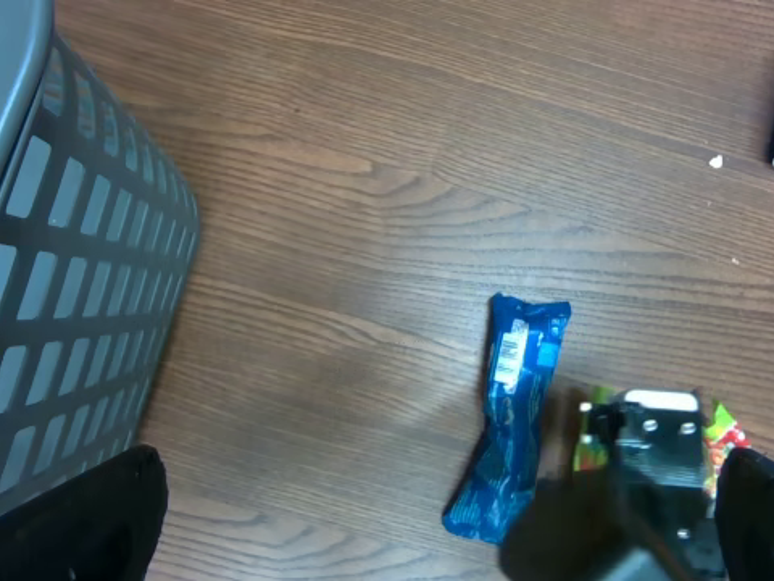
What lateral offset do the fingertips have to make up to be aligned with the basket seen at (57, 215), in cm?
About 14.6 centimeters left, I think.
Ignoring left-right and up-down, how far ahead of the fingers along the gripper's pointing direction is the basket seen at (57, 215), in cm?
The basket seen at (57, 215): 12.4 centimeters.
